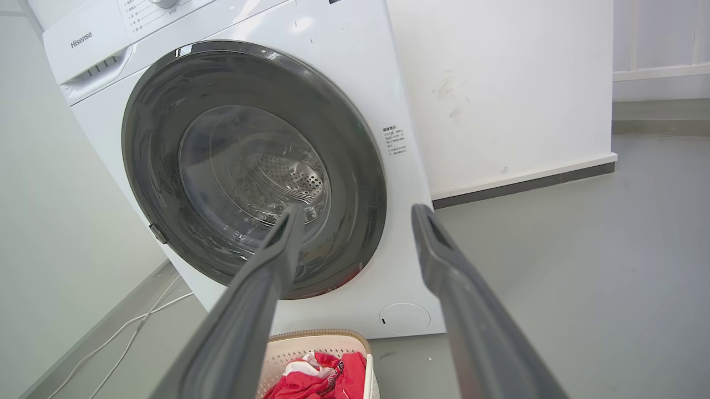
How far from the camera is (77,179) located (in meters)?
1.07

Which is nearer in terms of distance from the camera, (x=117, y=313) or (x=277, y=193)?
(x=277, y=193)

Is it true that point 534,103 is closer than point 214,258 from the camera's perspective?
No

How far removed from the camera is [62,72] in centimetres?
46.7

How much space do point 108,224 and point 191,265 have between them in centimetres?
90.8

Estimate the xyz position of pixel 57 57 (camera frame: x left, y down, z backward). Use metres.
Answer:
(0.529, -0.244, -0.461)

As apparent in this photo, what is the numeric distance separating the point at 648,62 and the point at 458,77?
3.104ft

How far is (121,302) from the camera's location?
113.7 centimetres

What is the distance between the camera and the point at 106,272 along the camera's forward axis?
110.9 centimetres

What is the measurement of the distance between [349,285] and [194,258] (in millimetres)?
332

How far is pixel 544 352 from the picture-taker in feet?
1.77

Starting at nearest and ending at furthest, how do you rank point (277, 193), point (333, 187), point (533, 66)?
1. point (333, 187)
2. point (277, 193)
3. point (533, 66)

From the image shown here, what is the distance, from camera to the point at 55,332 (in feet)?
2.98

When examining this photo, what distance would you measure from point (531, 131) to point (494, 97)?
186mm

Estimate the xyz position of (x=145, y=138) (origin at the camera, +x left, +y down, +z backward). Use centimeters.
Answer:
(36.1, -9.7, -46.8)

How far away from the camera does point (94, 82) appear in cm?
46.5

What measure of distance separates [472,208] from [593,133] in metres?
0.48

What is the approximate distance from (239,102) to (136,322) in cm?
120.7

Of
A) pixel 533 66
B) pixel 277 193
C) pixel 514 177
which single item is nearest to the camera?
pixel 277 193

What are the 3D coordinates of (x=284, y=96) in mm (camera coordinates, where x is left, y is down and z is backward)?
(100, -142, -397)

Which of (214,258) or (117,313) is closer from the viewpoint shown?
(214,258)

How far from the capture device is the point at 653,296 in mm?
560

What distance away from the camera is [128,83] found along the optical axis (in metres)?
0.46
